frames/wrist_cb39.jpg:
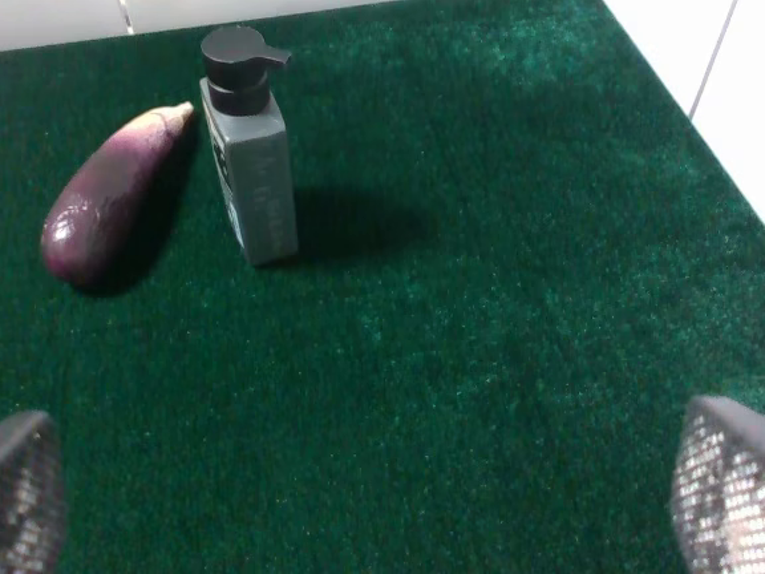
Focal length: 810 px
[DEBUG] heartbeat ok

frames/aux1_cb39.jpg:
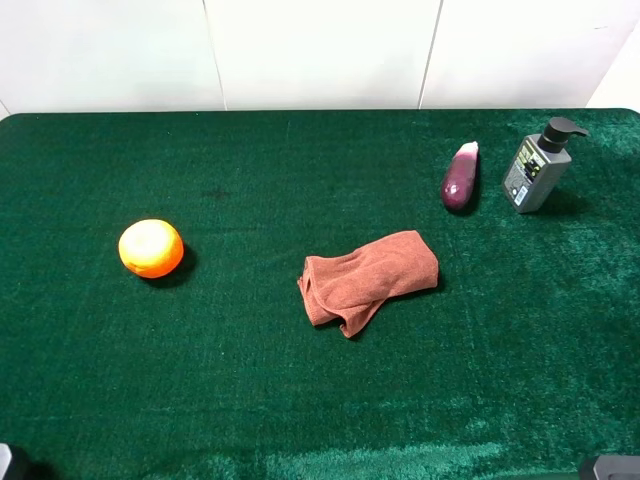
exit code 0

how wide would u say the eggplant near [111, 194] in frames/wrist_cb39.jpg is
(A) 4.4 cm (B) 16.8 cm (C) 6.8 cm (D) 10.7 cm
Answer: A
